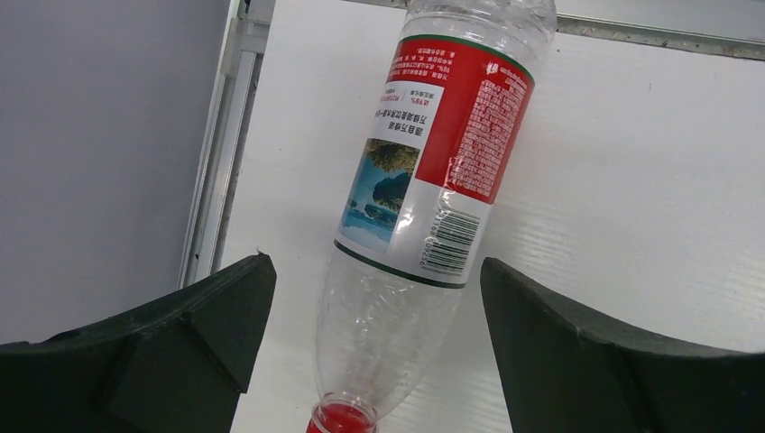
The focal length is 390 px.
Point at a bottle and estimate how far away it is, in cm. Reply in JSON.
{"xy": [474, 44], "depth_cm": 14.9}
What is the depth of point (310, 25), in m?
0.22
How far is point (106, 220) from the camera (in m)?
0.19
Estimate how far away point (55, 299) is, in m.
0.18
